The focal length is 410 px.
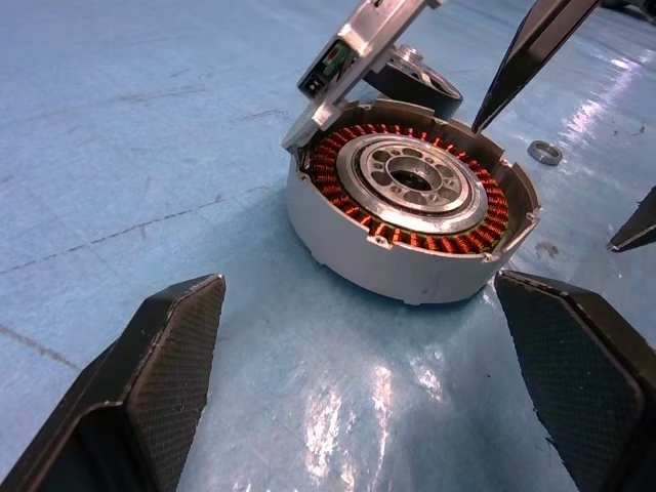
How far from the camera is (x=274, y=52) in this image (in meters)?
0.28

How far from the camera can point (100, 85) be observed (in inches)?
8.04

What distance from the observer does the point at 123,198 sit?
151 mm

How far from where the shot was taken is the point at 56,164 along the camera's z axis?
6.19 inches

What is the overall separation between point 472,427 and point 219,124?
171 millimetres

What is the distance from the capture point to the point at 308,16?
353 millimetres

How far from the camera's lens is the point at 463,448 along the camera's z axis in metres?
0.11

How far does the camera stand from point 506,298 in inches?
3.96

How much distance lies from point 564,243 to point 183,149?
0.18m

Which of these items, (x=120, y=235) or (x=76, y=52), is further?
(x=76, y=52)

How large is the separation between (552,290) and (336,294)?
0.07m

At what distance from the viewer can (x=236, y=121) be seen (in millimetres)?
205

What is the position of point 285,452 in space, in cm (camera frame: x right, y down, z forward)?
(-1.1, 5.1, 10.1)

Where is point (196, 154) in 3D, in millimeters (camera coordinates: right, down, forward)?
(-59, -43, 179)

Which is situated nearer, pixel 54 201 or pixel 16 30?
pixel 54 201

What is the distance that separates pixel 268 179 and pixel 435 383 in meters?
0.11
